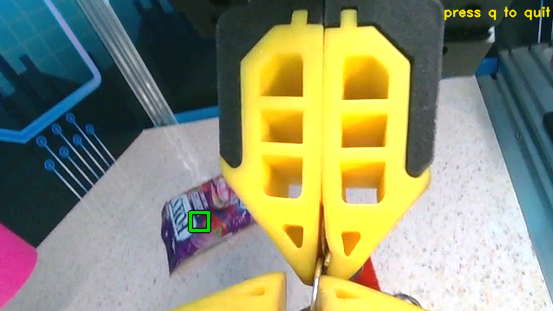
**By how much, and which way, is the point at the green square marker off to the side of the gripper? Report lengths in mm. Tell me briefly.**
About 131 millimetres to the left, I think.

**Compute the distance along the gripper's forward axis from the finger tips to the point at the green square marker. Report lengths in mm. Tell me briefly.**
I'd say 307 millimetres.

